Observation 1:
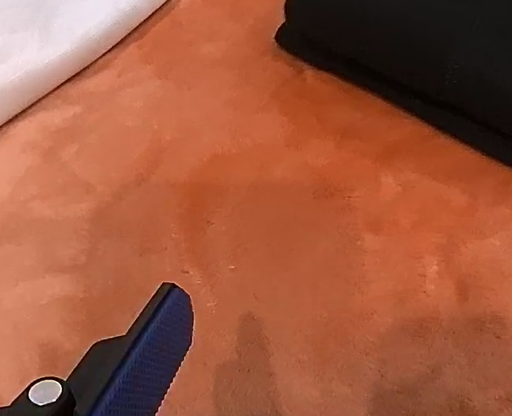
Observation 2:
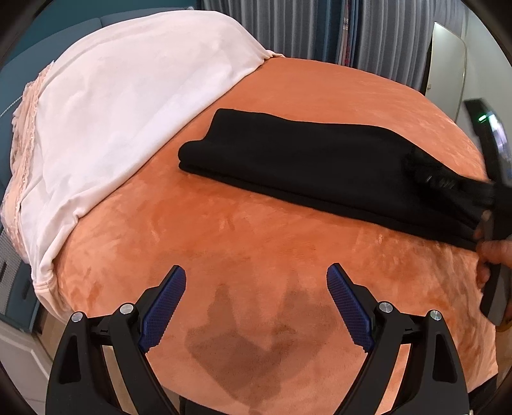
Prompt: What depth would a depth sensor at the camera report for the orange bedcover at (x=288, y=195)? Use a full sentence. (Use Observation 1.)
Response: From the lens, the orange bedcover at (x=288, y=195) is about 17 cm away.

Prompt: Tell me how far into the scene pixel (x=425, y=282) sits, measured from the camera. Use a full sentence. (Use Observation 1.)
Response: From the lens, pixel (x=425, y=282) is about 15 cm away.

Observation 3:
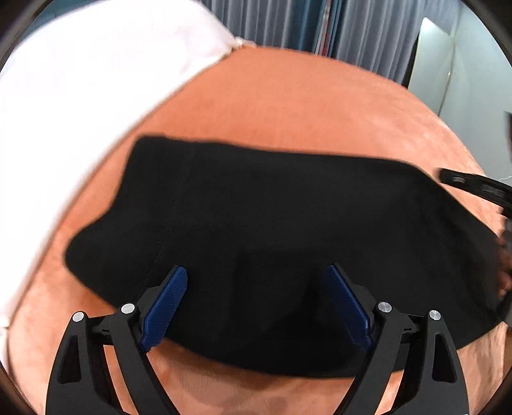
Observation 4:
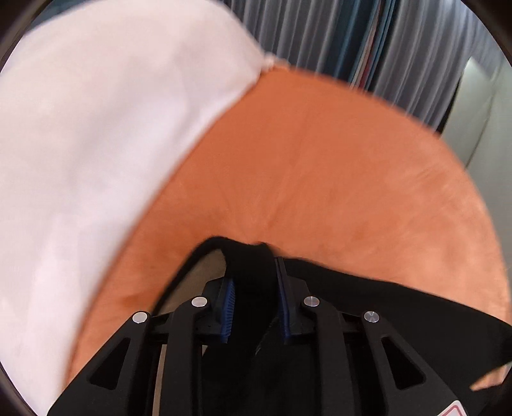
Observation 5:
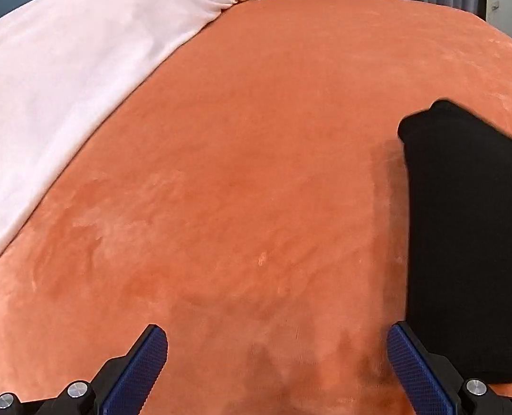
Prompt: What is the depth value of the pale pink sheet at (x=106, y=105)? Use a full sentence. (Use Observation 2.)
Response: The depth of the pale pink sheet at (x=106, y=105) is 29 cm.

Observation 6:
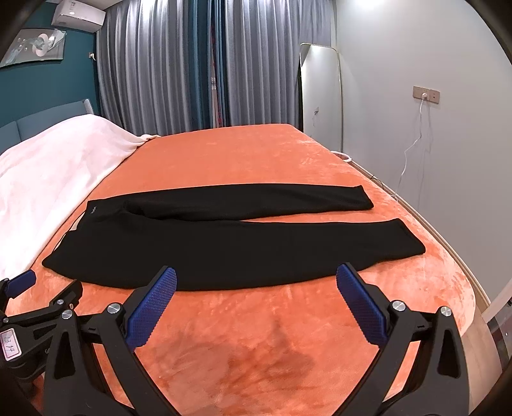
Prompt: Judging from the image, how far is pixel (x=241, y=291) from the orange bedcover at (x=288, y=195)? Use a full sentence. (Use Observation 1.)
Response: The orange bedcover at (x=288, y=195) lies at a distance from pixel (x=241, y=291) of about 4 cm.

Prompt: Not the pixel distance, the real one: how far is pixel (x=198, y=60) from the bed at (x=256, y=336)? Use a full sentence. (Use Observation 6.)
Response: The direct distance between pixel (x=198, y=60) and the bed at (x=256, y=336) works out to 210 cm.

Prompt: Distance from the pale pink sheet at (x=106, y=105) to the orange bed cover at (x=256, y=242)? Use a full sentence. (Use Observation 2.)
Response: The orange bed cover at (x=256, y=242) and the pale pink sheet at (x=106, y=105) sit about 44 cm from each other.

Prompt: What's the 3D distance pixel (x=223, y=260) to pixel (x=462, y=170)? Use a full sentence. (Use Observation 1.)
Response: Pixel (x=462, y=170) lies at a distance from pixel (x=223, y=260) of about 9 cm.

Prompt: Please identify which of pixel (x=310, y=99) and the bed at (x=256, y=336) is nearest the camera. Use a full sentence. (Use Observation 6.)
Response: Of the two, pixel (x=310, y=99) and the bed at (x=256, y=336), the one nearest the camera is the bed at (x=256, y=336).

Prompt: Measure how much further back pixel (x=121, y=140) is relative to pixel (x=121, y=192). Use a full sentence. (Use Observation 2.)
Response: Pixel (x=121, y=140) is farther from the camera than pixel (x=121, y=192) by 7 cm.

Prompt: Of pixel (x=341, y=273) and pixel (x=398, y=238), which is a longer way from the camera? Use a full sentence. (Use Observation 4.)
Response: In terms of distance to the camera, between pixel (x=341, y=273) and pixel (x=398, y=238) the larger belongs to pixel (x=398, y=238).

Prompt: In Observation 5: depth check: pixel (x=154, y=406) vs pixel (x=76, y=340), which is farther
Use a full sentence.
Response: Comparing pixel (x=154, y=406) with pixel (x=76, y=340), the object at greater depth is pixel (x=76, y=340).

